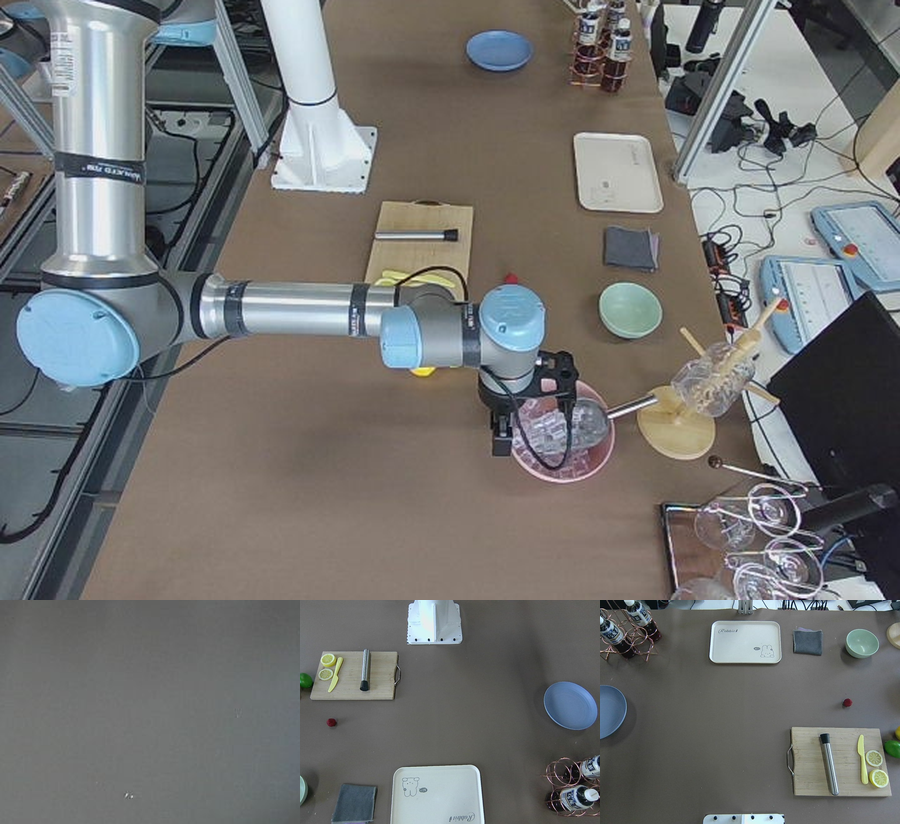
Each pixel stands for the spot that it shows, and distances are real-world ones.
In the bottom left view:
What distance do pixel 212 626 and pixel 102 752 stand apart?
121 millimetres

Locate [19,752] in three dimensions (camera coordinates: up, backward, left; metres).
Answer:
(-0.028, -0.360, 0.089)

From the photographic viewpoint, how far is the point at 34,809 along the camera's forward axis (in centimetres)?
35.6

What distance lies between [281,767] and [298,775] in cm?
1.4

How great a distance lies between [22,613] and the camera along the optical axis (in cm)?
37.6

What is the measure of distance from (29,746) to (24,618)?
9.1 cm

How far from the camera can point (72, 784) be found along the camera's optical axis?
0.36 meters

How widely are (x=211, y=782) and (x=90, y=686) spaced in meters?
0.11

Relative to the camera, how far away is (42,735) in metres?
0.36

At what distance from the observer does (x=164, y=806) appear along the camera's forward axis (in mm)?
367

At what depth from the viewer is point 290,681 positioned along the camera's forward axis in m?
0.39

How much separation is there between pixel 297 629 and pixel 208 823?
6.17 inches

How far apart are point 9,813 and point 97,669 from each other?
0.12m

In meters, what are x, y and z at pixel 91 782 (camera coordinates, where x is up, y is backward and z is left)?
(-0.048, -0.363, 0.040)

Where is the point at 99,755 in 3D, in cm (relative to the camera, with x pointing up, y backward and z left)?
(-3.1, -36.7, 3.5)

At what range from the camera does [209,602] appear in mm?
394

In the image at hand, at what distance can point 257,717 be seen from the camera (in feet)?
1.26

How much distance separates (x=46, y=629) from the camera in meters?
0.38
